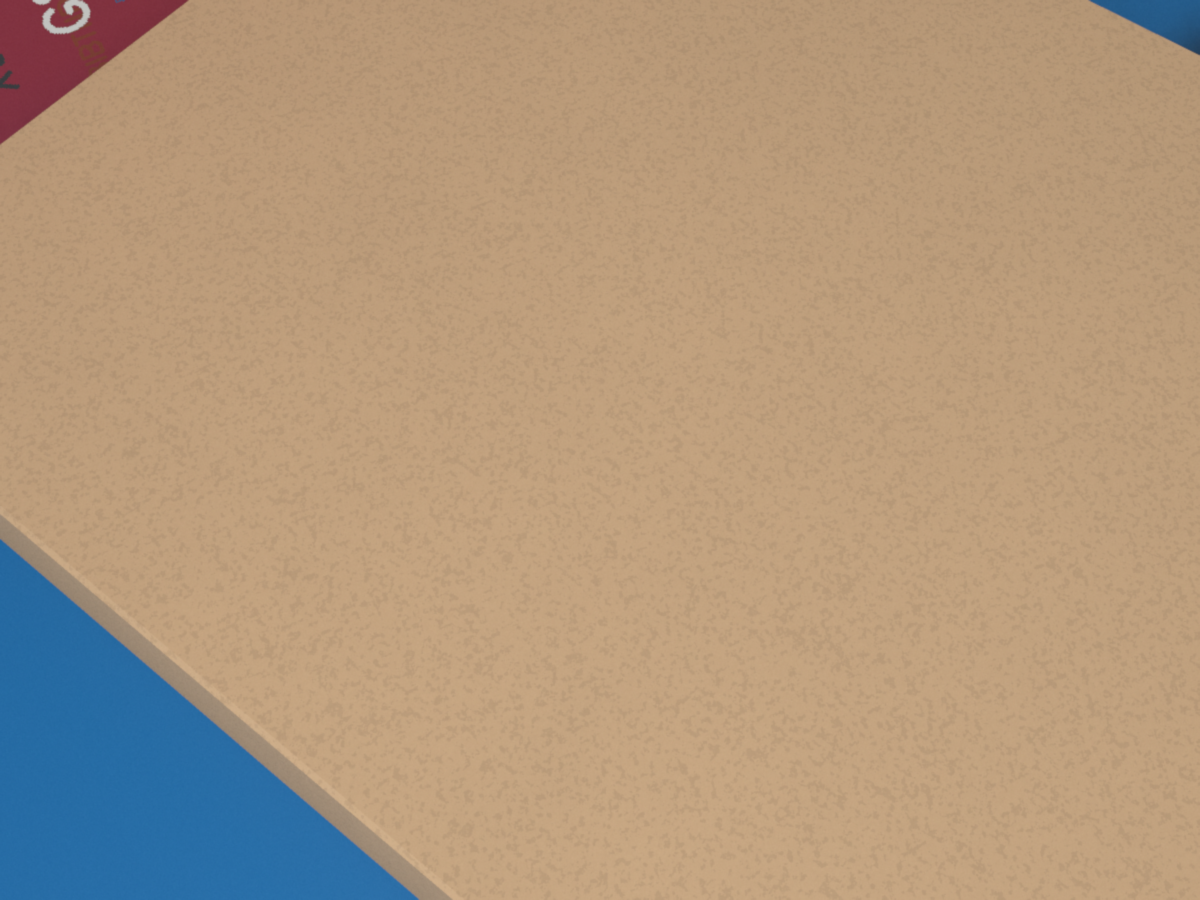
Prompt: Is it point 89,624 or point 604,794 that's closer to the camera?
Response: point 604,794

Prompt: Is it point 1169,712 or point 575,215 that's closer to the camera?
Response: point 1169,712

Prompt: Is it point 517,390 or point 127,656 that's closer to the camera?
Response: point 517,390

Prompt: I'd like to know the distance between point 1169,712 and point 449,554. Answer in mm. Number only.
Response: 94

Prompt: Calculate the distance from point 604,794 to point 89,624. Answer in mm. Number only.
Response: 133

